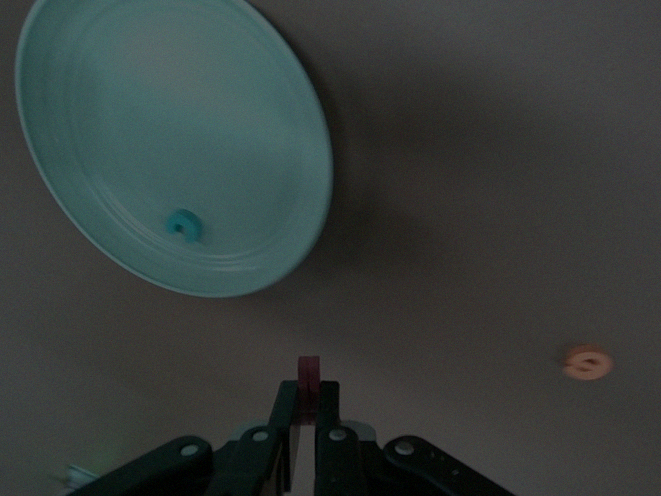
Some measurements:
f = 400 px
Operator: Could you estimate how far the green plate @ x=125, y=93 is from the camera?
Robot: 246 millimeters
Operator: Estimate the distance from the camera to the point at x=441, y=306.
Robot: 277 millimeters
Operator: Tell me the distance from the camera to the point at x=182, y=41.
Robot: 223 millimeters
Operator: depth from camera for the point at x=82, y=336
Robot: 378 millimeters
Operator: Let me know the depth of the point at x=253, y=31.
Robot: 205 millimeters
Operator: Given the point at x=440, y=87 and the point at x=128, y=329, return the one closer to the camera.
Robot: The point at x=440, y=87
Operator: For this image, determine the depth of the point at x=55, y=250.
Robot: 331 millimeters
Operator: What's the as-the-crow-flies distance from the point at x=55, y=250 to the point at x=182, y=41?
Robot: 217 millimeters
